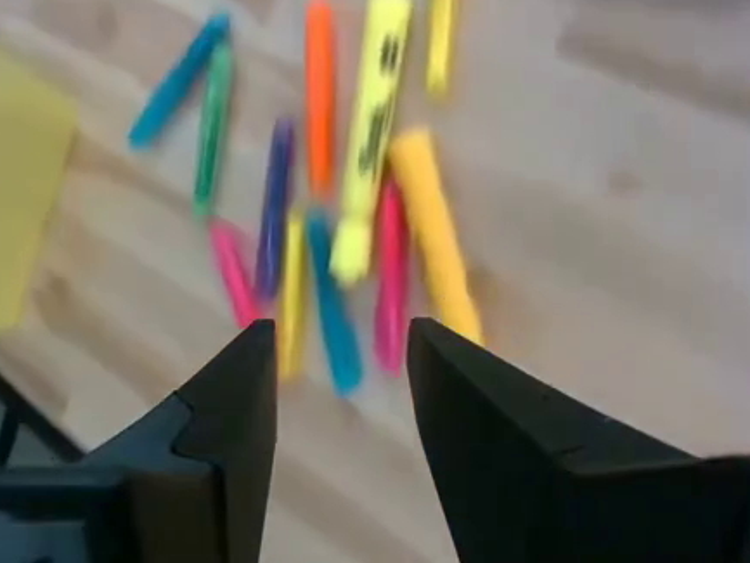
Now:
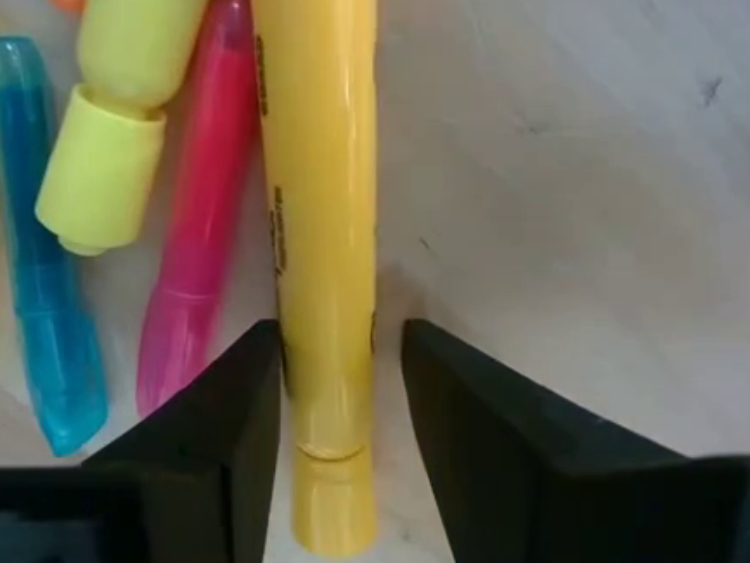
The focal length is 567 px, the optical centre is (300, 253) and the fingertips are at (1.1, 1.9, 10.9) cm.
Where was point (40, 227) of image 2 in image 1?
[329, 277]
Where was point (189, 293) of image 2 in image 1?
[393, 301]
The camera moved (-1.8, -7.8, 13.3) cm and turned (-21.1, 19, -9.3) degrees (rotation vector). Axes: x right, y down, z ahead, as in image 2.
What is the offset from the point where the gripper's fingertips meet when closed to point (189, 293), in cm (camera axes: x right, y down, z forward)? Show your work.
Match in image 1: (393, 301)
Lens distortion: small
Corrected for the turn = (393, 301) rotated by (21.1, -19, 9.3) degrees = (210, 86)
Parallax in y = 86 - 293 = -207 px
Pixels from centre = 86 - 253 = -167 px
Depth = (focal length × move down - pixels from centre × move ahead) / parallax = (567 × (-7.8) - (-167) × 13.3) / (-207) = (-4422.6 - (-2221.1)) / (-207) = -2201.5 / (-207) = 10.6 cm
Right of the camera = (x - centre x) × depth / focal length = (189 - 300) × 10.6 / 567 = -2.1 cm
Down from the camera = (y - centre y) × depth / focal length = (293 - 253) × 10.6 / 567 = 0.7 cm
From the fingertips = (right, down, depth) - fingertips = (-2.1, 0.7, 10.6) - (1.1, 1.9, 10.9) = (-3.2, -1.2, -0.3) cm
If I closed now, would that point be between the fingertips? maybe
